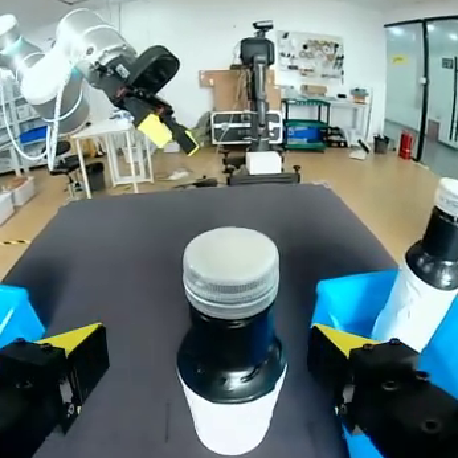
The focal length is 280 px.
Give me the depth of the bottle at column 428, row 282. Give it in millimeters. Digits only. 177
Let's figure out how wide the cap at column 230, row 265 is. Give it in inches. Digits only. 1.5
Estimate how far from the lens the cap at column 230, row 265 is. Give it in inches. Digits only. 4.1
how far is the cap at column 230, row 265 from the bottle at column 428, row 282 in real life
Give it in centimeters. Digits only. 18.0
